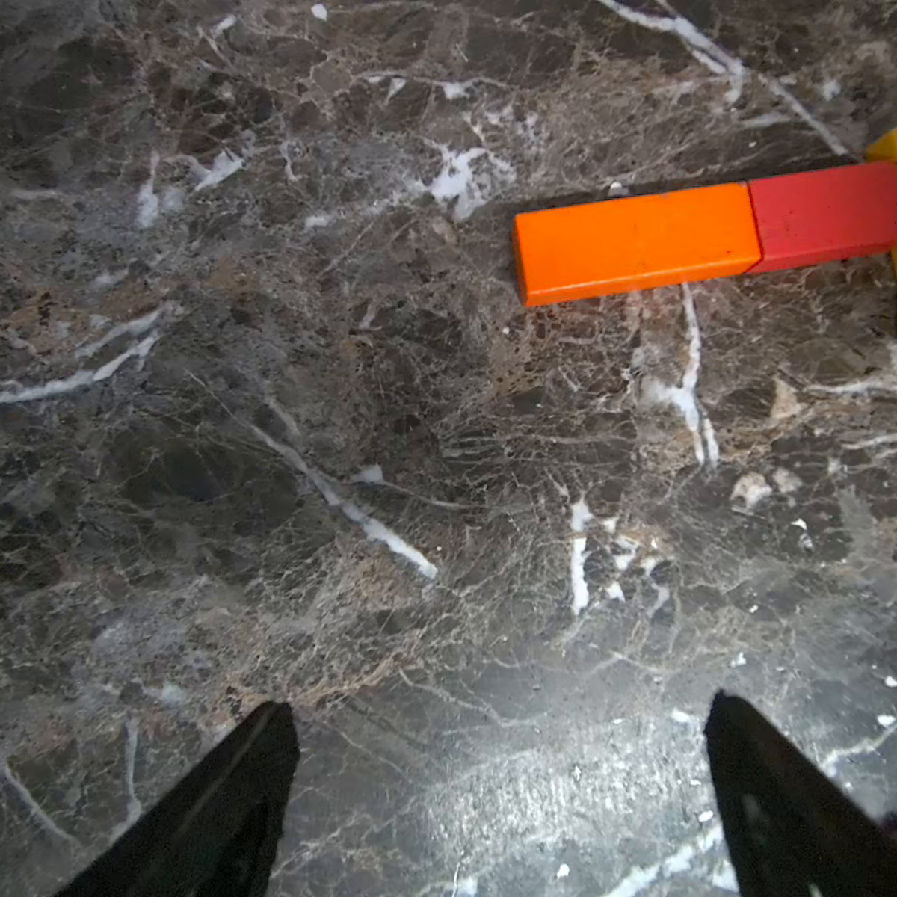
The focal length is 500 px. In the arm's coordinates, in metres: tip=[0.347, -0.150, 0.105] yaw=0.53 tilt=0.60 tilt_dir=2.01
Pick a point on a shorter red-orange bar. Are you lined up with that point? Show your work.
Shorter red-orange bar: at (667, 238)
Where the gripper would land if lowered vertically: (479, 615)
Offset right in the picture ≈ 0.068 m
Offset up in the picture ≈ 0.128 m
Picture right, in the arm's axes = (cos(yaw), sin(yaw)) = (cos(0.53), sin(0.53)) = (0.863, 0.506)
Picture up, in the arm's axes = (-sin(yaw), cos(yaw)) = (-0.506, 0.863)
Move = offset right × picture right + offset up × picture up = 0.068 × (0.863, 0.506) + 0.128 × (-0.506, 0.863) = (-0.006, 0.145) m
New position = tip + move = (0.347, -0.150) + (-0.006, 0.145) = (0.341, -0.005) m
Length of the move = √((-0.006)² + 0.145²) = 0.145 m
Lined up (within 0.02 m)? 0.145 ≥ 0.02, so no
